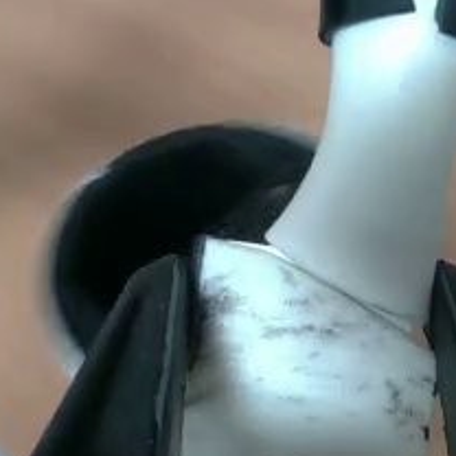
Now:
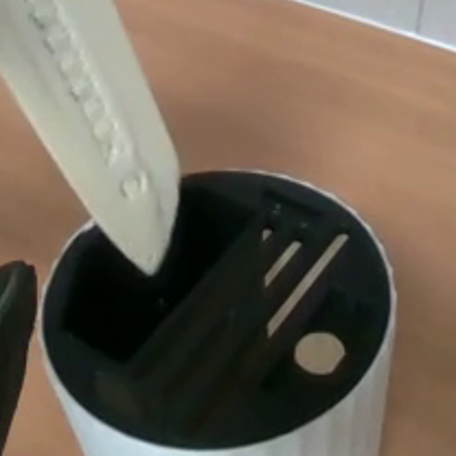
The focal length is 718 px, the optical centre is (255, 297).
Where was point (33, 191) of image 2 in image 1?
[40, 132]
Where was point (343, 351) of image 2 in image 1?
hidden
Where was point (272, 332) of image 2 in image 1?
hidden
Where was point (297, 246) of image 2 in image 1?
hidden
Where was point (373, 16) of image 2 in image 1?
out of view
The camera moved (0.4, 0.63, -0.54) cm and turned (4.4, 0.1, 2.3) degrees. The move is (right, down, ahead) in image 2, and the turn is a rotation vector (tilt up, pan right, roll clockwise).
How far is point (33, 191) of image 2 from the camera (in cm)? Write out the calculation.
Match in image 1: (40, 132)
Lens distortion: small
Without the rotation = (40, 132) rotated by (-4.4, -0.1, -2.3) degrees = (36, 198)
Disparity in y = 198 - 191 = 7 px, too small to triangulate
Depth ≈ 61.7 cm
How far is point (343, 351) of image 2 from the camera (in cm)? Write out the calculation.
Match in image 1: hidden, so can't triangulate
Depth ≈ 29.0 cm
